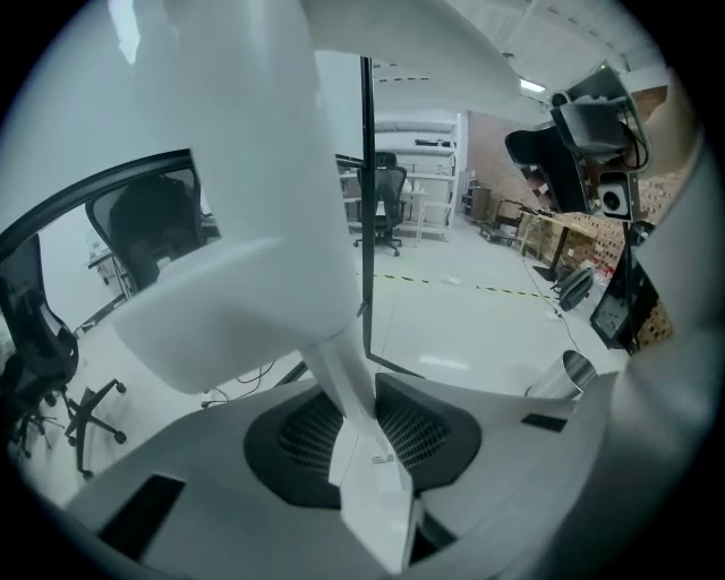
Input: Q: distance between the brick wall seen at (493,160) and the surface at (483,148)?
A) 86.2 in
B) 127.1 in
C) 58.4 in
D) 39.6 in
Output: D
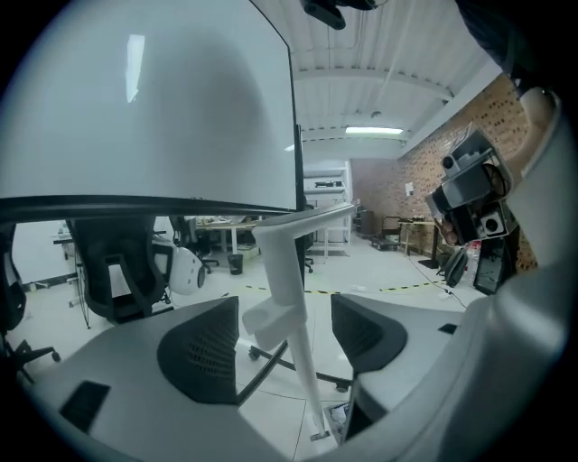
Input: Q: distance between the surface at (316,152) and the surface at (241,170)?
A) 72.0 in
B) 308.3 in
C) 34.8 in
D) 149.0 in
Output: D
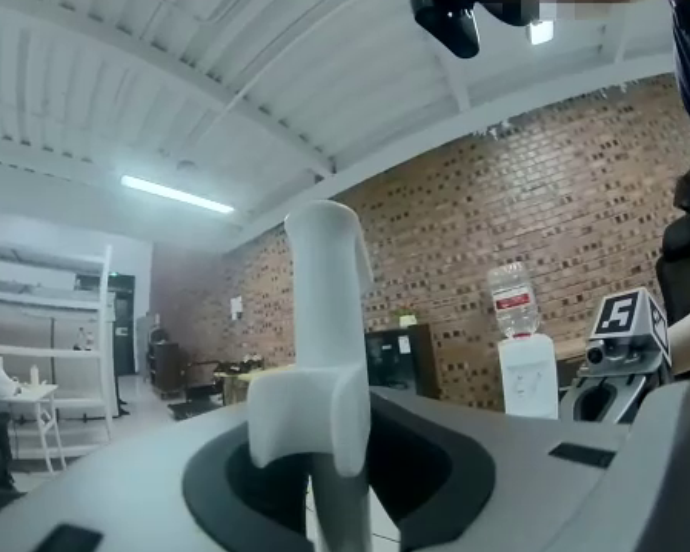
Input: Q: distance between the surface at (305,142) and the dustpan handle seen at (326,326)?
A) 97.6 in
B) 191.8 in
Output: A
